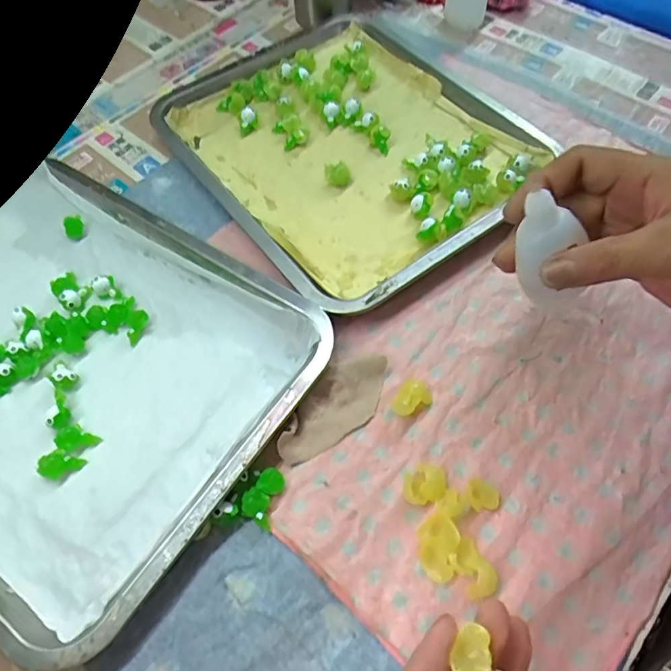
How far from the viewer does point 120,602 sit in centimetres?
27.9

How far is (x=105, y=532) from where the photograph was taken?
315 mm

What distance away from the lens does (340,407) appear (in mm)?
353

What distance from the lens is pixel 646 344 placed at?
0.368 meters

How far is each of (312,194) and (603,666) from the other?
381mm

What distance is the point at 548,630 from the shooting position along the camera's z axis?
28.5 centimetres

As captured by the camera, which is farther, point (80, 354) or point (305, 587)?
point (80, 354)

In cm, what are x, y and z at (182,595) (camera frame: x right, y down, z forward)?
(-8.7, 14.9, 30.0)

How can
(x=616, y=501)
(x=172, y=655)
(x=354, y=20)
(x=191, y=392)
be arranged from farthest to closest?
(x=354, y=20) → (x=191, y=392) → (x=616, y=501) → (x=172, y=655)

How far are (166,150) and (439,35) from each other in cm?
31.3

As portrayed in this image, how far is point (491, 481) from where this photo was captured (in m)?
0.327

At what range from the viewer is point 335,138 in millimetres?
492

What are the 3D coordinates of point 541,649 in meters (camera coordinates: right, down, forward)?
(0.110, 0.168, 0.280)

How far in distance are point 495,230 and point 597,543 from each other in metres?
0.223

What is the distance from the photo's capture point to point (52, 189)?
1.505 ft

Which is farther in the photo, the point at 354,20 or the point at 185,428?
the point at 354,20

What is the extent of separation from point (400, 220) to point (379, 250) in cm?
3.7

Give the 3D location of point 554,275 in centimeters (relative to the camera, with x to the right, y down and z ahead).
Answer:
(12.5, -3.4, 29.8)

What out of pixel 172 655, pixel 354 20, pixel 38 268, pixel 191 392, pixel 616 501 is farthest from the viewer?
pixel 354 20

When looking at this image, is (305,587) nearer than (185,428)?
Yes

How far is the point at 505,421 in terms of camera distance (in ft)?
1.143

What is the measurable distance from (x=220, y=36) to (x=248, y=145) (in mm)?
188

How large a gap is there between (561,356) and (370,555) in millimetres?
189
